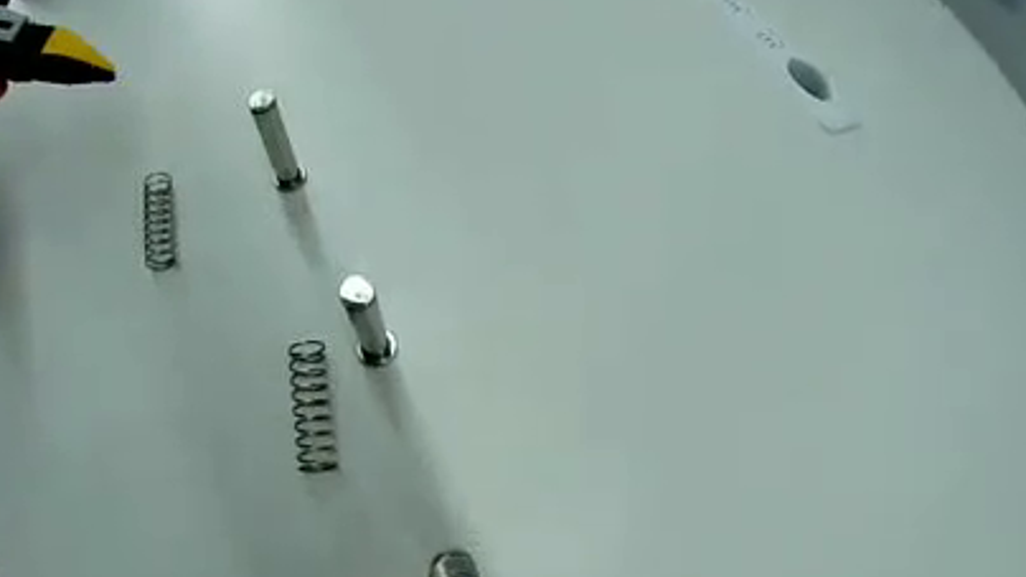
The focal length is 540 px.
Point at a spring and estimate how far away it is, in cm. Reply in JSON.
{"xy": [308, 357], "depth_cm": 21.8}
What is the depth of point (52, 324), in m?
0.22
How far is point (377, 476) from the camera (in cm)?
20.6
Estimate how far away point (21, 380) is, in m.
0.21
